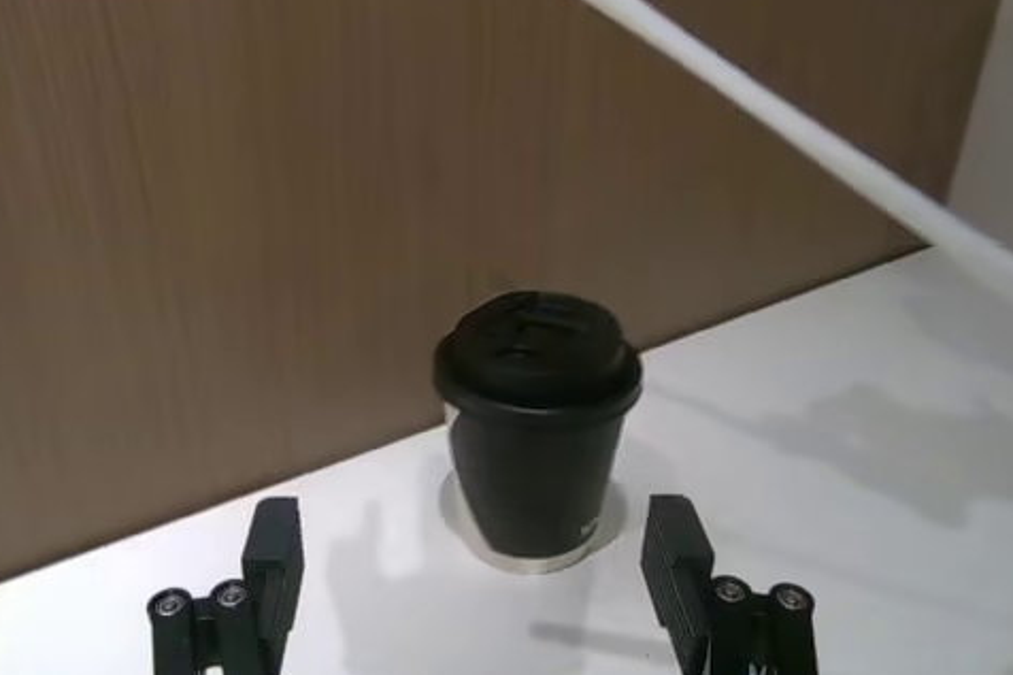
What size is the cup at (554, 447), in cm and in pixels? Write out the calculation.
Physical size: about 11.3 cm
Opposite edges: (517, 292), (578, 542)
Apparent size = sqrt((578 - 517)^2 + (542 - 292)^2) = 257 px
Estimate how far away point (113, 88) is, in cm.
32.2
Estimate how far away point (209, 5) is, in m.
0.329
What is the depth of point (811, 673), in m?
0.140
